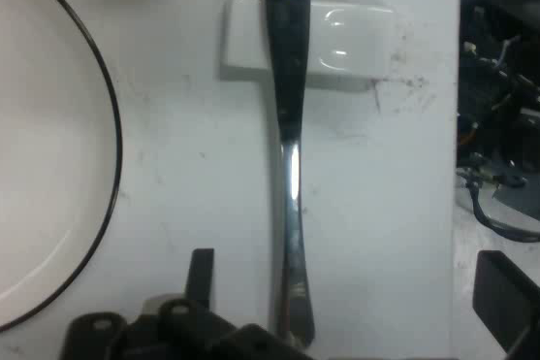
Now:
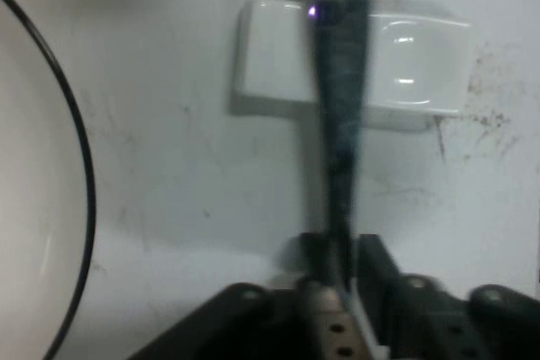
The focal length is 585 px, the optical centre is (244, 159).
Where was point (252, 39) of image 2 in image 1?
[232, 24]
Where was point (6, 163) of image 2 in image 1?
[57, 117]
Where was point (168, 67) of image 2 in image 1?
[172, 45]
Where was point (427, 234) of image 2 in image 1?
[367, 168]
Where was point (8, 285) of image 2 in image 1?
[59, 206]
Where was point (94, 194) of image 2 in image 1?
[120, 140]
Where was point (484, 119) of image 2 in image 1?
[409, 82]
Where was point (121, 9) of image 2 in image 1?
[138, 3]
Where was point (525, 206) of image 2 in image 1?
[442, 147]
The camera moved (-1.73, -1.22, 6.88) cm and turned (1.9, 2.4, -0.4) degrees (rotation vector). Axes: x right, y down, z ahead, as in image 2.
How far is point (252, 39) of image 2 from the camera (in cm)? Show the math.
In image 1: (232, 24)
Lens distortion: small
Without the rotation = (232, 24) rotated by (-1.9, -2.4, 0.4) degrees = (208, 44)
Parallax in x = 208 − 252 = -44 px
Pixels from centre = 208 − 244 = -36 px
Depth = (focal length × move right − pixels from centre × move ahead) / parallax = (585 × (-1.73) − (-36) × 6.88) / (-44) = (-1012.05 − (-247.68)) / (-44) = -764.37 / (-44) = 17.4 cm
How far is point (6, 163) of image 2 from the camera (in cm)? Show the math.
In image 1: (57, 117)
Lens distortion: small
Without the rotation = (57, 117) rotated by (-1.9, -2.4, 0.4) degrees = (30, 135)
Parallax in y = 135 − 163 = -28 px
Pixels from centre = 135 − 159 = -24 px
Depth = (focal length × move down − pixels from centre × move ahead) / parallax = (585 × (-1.22) − (-24) × 6.88) / (-28) = (-713.7 − (-165.12)) / (-28) = -548.58 / (-28) = 19.6 cm
